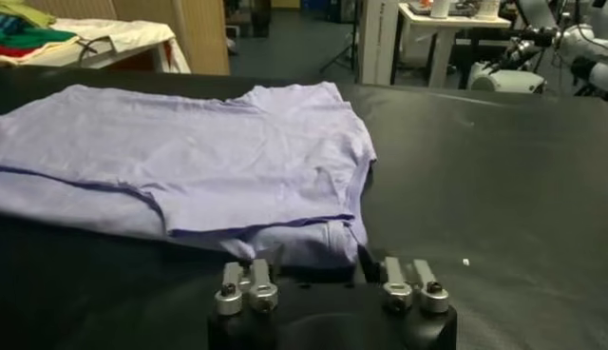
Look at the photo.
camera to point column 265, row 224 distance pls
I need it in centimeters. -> 26.9
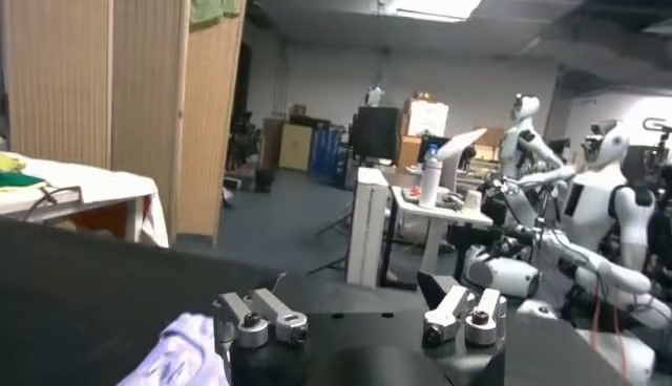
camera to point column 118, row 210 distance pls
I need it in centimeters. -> 131.3
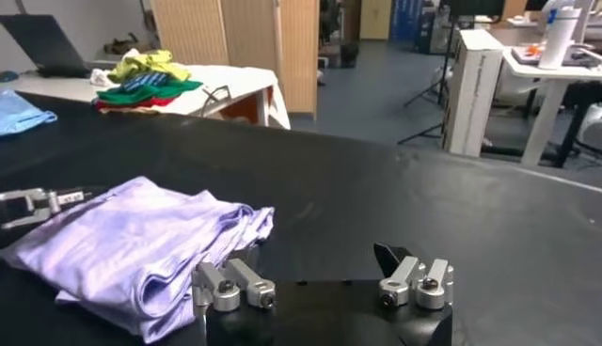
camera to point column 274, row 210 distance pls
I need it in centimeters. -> 43.0
